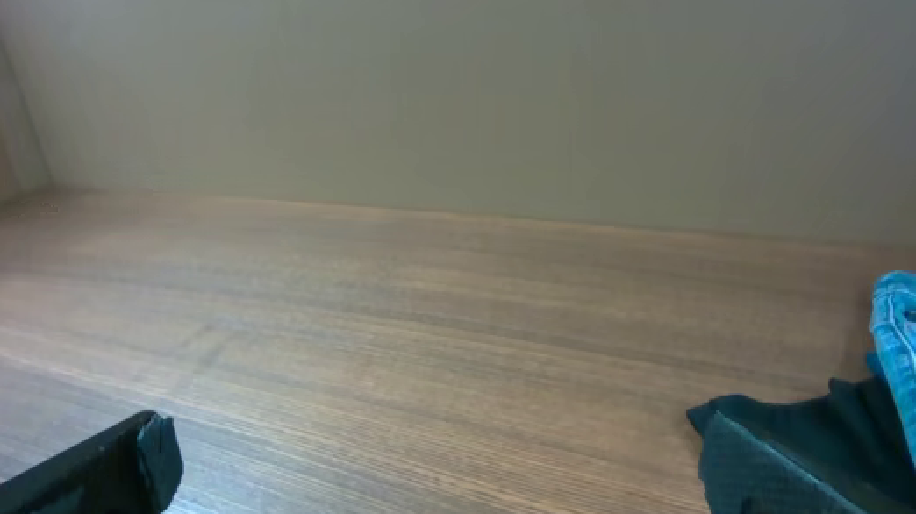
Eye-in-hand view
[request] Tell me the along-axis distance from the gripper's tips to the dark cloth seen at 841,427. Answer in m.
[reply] roughly 0.179 metres
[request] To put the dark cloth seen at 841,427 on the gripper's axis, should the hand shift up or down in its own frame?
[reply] down
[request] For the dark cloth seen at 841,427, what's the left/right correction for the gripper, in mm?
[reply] right 230 millimetres
